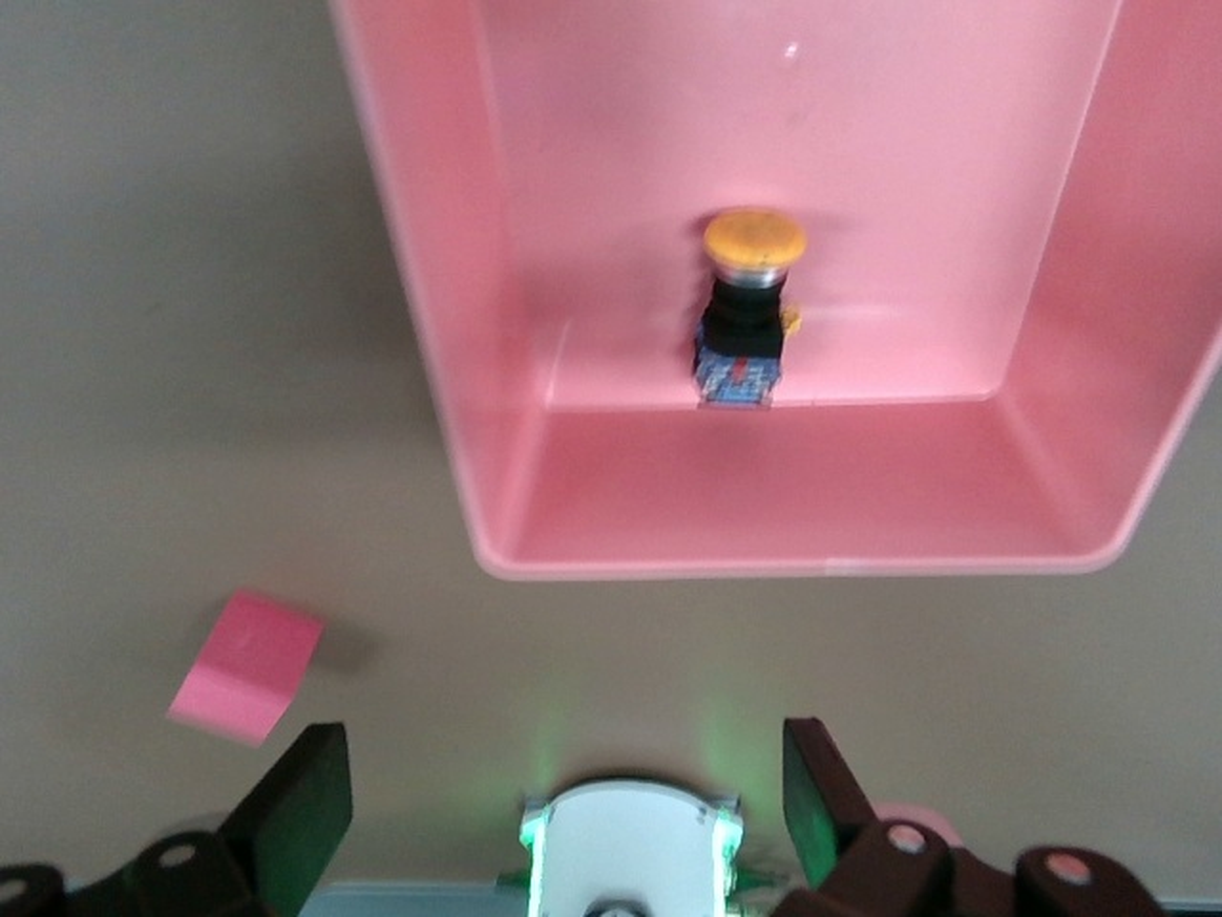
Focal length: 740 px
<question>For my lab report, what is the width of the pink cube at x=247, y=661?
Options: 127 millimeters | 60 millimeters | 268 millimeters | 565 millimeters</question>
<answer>60 millimeters</answer>
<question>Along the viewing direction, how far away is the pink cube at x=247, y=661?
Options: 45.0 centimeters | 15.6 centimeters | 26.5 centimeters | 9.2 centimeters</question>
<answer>45.0 centimeters</answer>
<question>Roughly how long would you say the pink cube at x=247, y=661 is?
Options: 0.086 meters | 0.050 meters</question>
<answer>0.086 meters</answer>
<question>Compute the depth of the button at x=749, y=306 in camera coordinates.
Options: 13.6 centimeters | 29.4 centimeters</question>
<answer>29.4 centimeters</answer>
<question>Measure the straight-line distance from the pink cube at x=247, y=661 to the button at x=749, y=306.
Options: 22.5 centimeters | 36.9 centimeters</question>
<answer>36.9 centimeters</answer>
